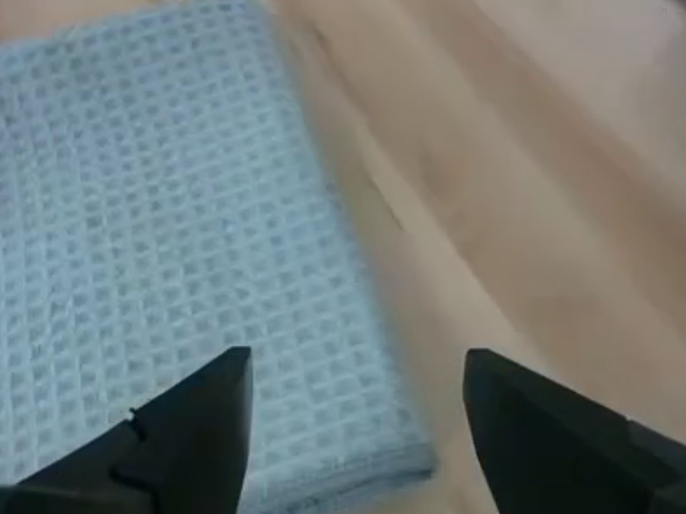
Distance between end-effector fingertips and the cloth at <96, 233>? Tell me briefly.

Estimated at 5 inches.

